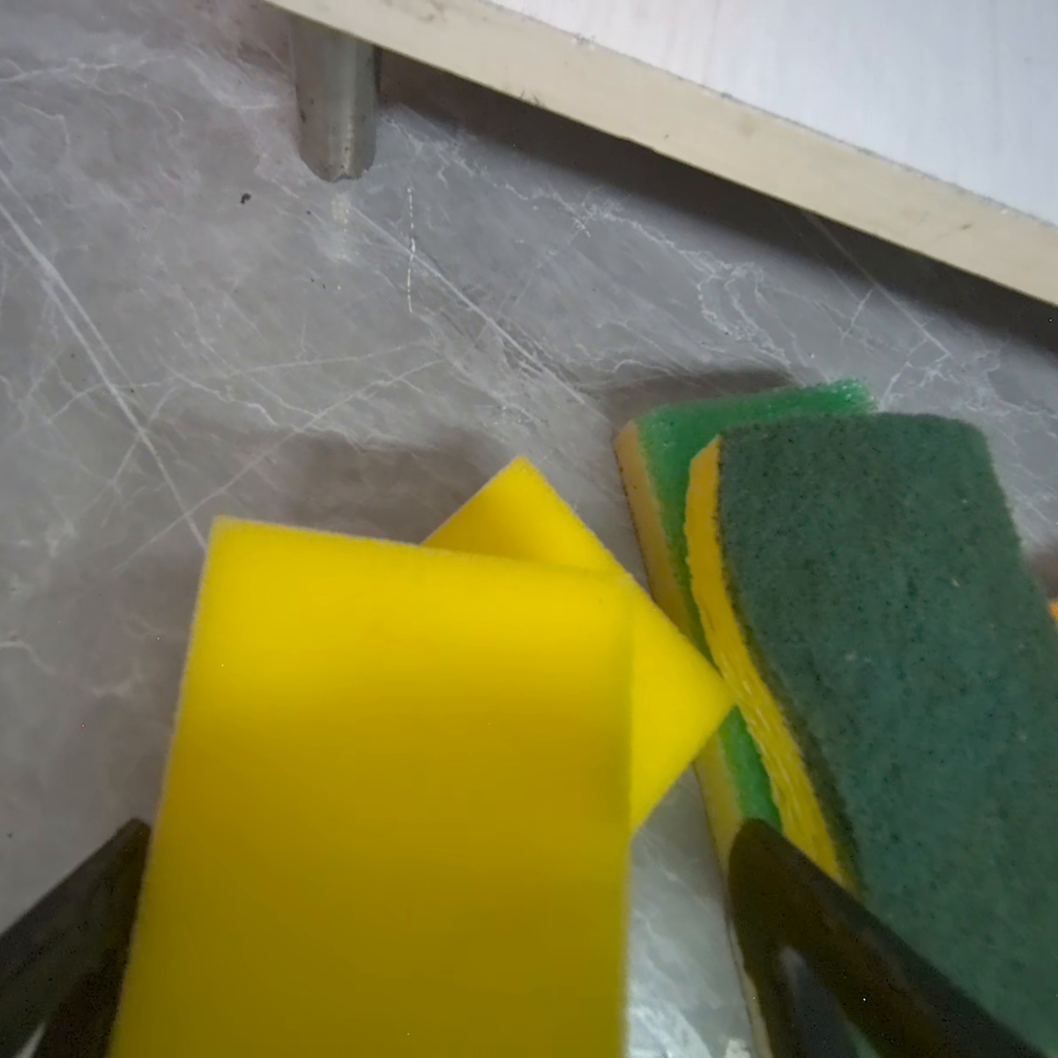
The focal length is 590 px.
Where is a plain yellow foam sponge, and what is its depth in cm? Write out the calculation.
Pixel: (412, 670)
Edge pixels: (164, 788), (626, 804)
Apparent size = √((626 − 164)² + (804 − 788)²) = 462 px
Real size ≈ 6.6 cm
Depth = focal length × real size / apparent size = 590 × 6.6 / 462 = 8.4 cm
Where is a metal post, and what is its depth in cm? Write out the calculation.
Pixel: (330, 56)
Edge pixels: (296, 97), (376, 97)
Apparent size = 376 − 296 = 80 px
Real size ≈ 2.1 cm
Depth = focal length × real size / apparent size = 590 × 2.1 / 80 = 15.5 cm
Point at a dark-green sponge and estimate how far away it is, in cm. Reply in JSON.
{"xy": [888, 600], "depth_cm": 11.9}
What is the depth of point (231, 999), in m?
0.074
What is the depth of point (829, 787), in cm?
11.1
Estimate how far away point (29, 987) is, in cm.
6.3
